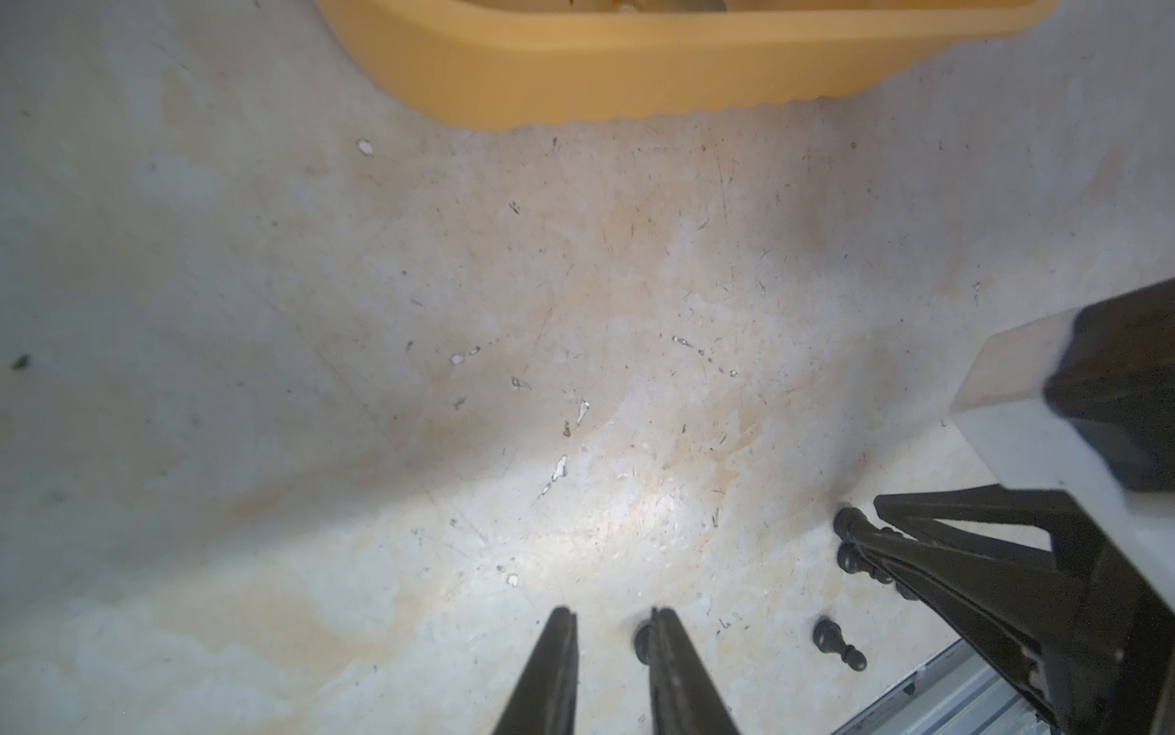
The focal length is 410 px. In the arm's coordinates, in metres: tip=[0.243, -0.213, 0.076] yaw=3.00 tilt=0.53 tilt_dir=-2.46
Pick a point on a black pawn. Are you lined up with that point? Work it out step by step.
Black pawn: at (826, 636)
Spot straight below the gripper: (535, 514)
Offset right in the picture ≈ 0.147 m
Offset up in the picture ≈ -0.080 m
Picture right, in the arm's axes = (cos(yaw), sin(yaw)) = (cos(3.00), sin(3.00)) = (-0.990, 0.141)
Picture up, in the arm's axes = (-sin(yaw), cos(yaw)) = (-0.141, -0.990)
Move = offset right × picture right + offset up × picture up = 0.147 × (-0.990, 0.141) + (-0.080) × (-0.141, -0.990) = (-0.134, 0.100) m
Goal = tip + move = (0.243, -0.213) + (-0.134, 0.100) = (0.109, -0.113) m
Length of the move = √((-0.134)² + 0.100²) = 0.167 m
Lined up (within 0.02 m)? 0.167 ≥ 0.02, so no
